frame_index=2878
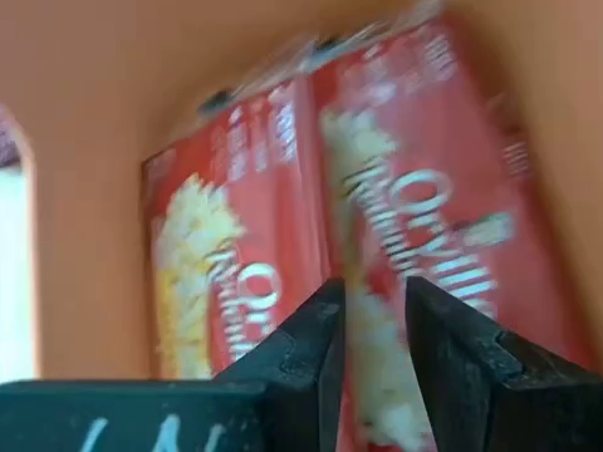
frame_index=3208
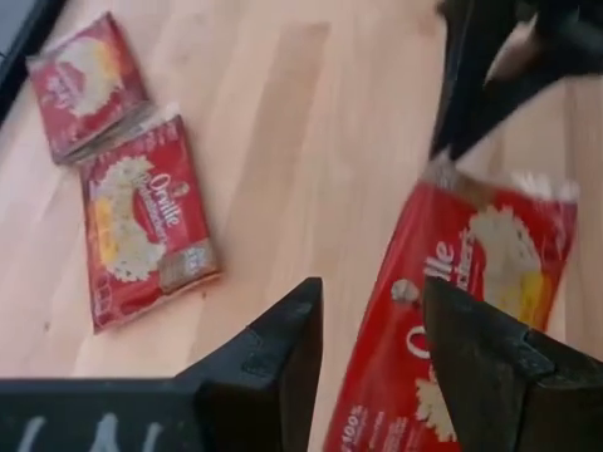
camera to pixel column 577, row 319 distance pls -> 0.212 m
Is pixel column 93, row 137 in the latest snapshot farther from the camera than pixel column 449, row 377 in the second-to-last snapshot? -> yes
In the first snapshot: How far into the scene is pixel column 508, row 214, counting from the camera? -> 0.117 m
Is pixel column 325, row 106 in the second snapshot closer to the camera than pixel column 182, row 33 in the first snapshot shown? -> no
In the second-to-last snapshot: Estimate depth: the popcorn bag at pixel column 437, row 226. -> 0.123 m
